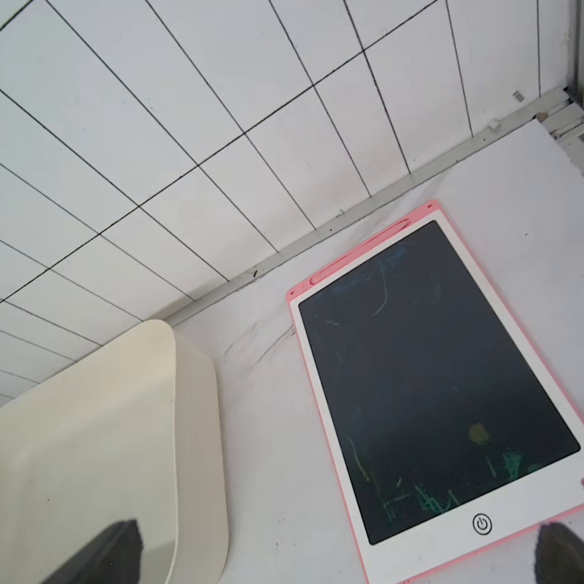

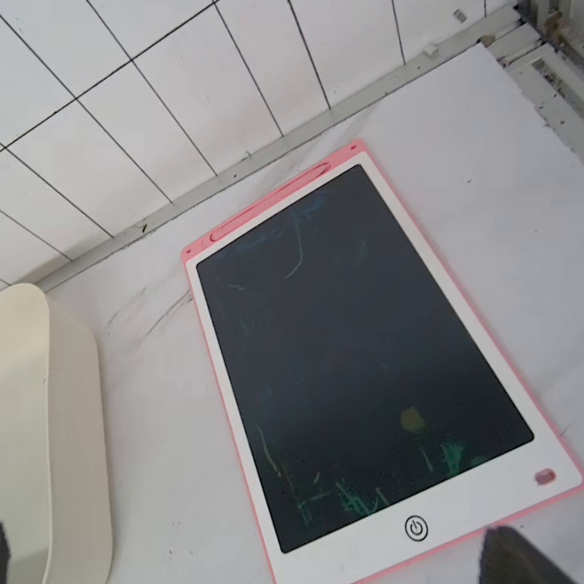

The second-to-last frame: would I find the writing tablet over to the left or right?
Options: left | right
right
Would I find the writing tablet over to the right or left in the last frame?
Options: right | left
right
